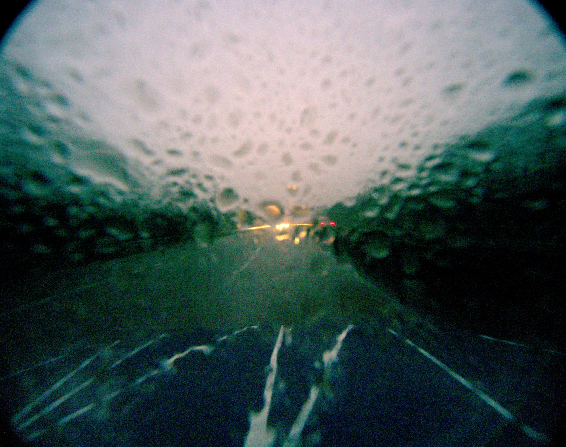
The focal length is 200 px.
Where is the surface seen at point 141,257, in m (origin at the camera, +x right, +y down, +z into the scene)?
(-8.19, 1.83, 11.44)

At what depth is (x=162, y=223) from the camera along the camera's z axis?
135ft

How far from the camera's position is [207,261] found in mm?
9356

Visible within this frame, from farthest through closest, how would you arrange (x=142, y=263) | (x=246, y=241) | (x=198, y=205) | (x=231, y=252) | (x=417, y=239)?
(x=198, y=205), (x=246, y=241), (x=231, y=252), (x=142, y=263), (x=417, y=239)

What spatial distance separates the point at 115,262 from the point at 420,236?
1354 centimetres

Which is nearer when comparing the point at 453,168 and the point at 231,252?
the point at 231,252

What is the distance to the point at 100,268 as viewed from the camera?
8.56 meters

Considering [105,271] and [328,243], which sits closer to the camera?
[105,271]

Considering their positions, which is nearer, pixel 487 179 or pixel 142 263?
pixel 142 263

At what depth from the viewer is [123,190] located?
41897mm

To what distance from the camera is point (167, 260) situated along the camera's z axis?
10.2m

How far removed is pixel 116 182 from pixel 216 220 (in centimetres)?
2814

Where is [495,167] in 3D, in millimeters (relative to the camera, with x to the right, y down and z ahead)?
(39997, -11103, 37621)

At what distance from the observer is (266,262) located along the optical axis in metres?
7.47

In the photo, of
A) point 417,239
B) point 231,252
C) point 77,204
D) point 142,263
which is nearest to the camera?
point 417,239

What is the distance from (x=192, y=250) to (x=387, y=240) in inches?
492

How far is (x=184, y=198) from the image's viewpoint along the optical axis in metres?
50.3

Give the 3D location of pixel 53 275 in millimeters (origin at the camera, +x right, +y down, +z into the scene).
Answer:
(-8873, 1917, 7656)

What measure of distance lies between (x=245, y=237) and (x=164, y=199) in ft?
80.9

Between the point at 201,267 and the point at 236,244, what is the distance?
8395 mm

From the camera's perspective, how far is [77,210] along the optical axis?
37.7 meters

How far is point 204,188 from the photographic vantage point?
197ft

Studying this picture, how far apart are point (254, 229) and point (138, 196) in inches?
1194
